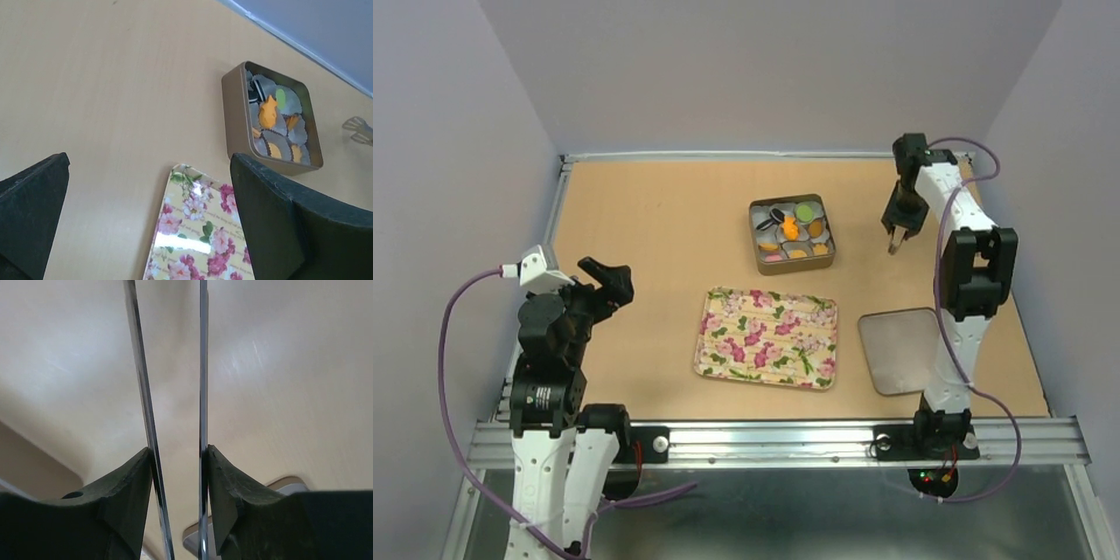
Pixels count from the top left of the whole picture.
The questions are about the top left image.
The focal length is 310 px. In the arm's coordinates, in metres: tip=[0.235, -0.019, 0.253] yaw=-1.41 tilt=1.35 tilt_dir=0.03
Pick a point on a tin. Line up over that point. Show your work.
Tin: pixel (237, 116)
Spot straight below the gripper: (49, 219)
Error right in the picture: about 0.281 m
Error up in the picture: about 0.180 m
Picture right, in the arm's axes = (cos(yaw), sin(yaw)) = (cos(-1.41), sin(-1.41)) = (0.160, -0.987)
Picture up, in the arm's axes = (-sin(yaw), cos(yaw)) = (0.987, 0.160)
Move = error right * picture right + error up * picture up = 0.281 * (0.160, -0.987) + 0.180 * (0.987, 0.160) = (0.223, -0.249) m
New position = tip + move = (0.235, -0.019) + (0.223, -0.249) = (0.458, -0.268) m
Distance to move = sqrt(0.223^2 + (-0.249)^2) = 0.334 m
Already lined up (within 0.02 m)? 0.334 >= 0.02, so no
